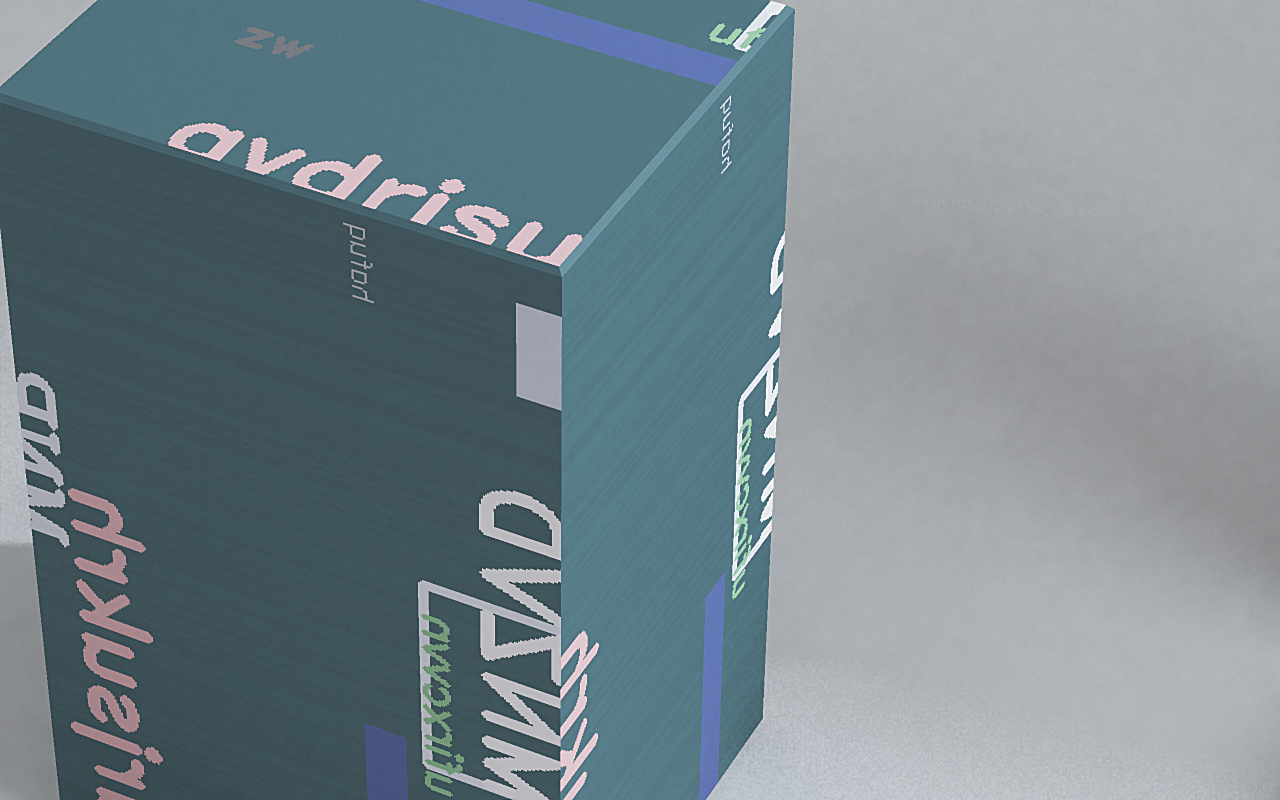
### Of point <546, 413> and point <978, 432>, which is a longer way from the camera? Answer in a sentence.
Of point <546, 413> and point <978, 432>, the one farther from the camera is point <978, 432>.

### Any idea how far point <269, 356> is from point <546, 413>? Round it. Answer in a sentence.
In the real scene, point <269, 356> and point <546, 413> are separated by 4 cm, point to point.

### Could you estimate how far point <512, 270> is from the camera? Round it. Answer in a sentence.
Point <512, 270> is at a depth of 47 cm.

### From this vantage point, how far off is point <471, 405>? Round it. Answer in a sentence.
The distance from the camera to point <471, 405> comes out to 49 cm.

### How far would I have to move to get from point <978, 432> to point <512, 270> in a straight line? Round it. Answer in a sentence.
The direct distance between point <978, 432> and point <512, 270> works out to 19 cm.

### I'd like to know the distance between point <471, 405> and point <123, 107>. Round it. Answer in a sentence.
Point <471, 405> and point <123, 107> sit about 6 cm from each other.

